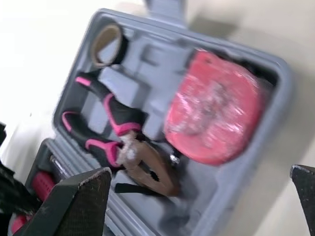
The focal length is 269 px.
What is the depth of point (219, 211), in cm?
13.1
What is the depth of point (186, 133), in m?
0.15
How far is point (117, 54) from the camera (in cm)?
22.0
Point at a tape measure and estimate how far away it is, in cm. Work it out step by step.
Position in the image: (214, 115)
Edge pixels: (193, 159), (237, 64)
Span in the image = sqrt((237 - 193)**2 + (159 - 64)**2) = 105 px
Physical span ~ 5.4 cm
Distance = focal length * physical span / span in the image = 269 * 5.4 / 105 = 13.8 cm
